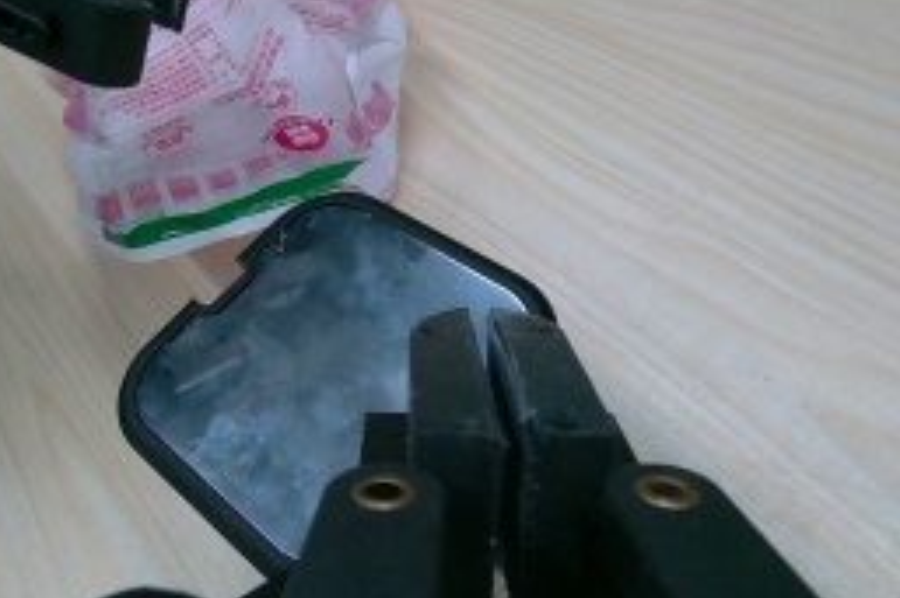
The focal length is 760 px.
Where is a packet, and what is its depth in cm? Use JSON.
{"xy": [232, 99], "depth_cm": 29.6}
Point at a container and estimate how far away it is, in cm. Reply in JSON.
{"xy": [267, 379], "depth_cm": 14.3}
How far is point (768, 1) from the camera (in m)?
0.301
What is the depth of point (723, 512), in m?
0.068
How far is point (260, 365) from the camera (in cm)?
14.6
